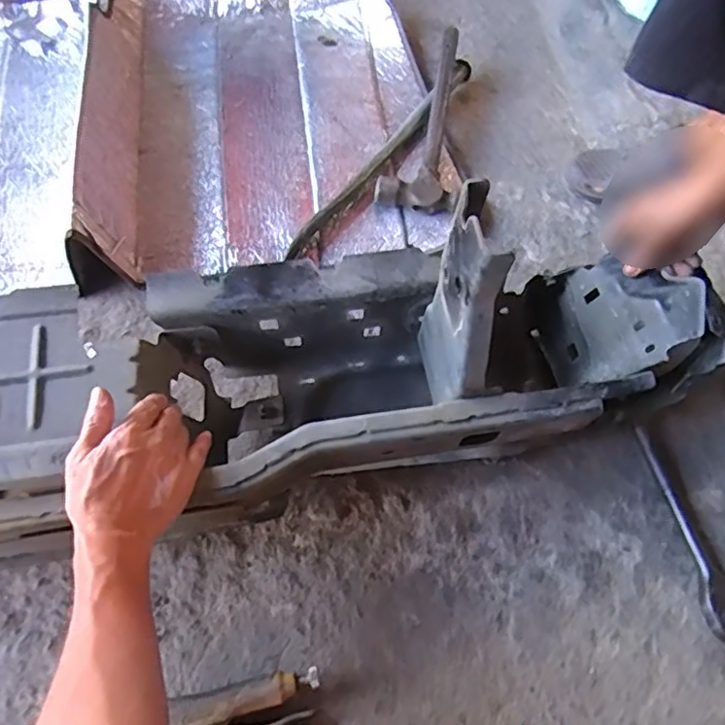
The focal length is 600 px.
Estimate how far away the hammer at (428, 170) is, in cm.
92.3
